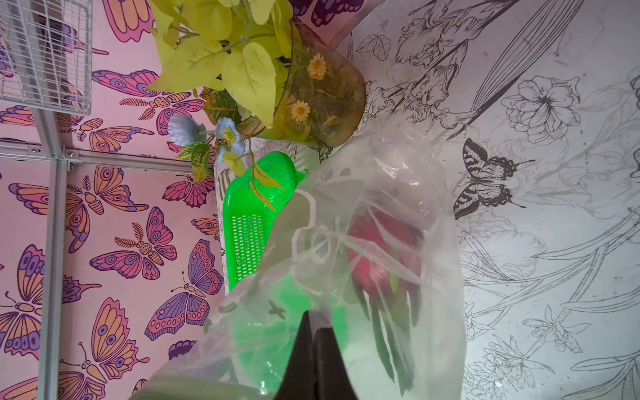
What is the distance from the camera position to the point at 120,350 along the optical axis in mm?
617

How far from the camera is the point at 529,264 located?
23.2cm

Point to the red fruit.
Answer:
(377, 256)

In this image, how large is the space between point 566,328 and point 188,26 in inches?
16.61

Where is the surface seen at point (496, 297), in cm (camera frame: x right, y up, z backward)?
(20.3, -10.5, -25.0)

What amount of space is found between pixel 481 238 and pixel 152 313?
2.807ft

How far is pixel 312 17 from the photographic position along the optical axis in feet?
1.318

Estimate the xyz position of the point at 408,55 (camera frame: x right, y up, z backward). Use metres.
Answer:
(0.136, 0.189, -0.322)

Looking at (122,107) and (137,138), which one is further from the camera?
(137,138)

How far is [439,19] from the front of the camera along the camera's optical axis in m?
0.294

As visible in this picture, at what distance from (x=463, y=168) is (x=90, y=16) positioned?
1.672 feet

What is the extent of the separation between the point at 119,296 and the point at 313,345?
2.708 feet

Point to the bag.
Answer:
(398, 180)

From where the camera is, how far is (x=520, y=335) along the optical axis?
23.6 cm

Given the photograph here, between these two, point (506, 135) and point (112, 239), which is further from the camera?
point (112, 239)

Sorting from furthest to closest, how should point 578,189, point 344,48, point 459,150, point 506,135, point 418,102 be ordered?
1. point 344,48
2. point 418,102
3. point 459,150
4. point 506,135
5. point 578,189

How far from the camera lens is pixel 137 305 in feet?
2.176

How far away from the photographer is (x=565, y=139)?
215mm

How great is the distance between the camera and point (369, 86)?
367mm
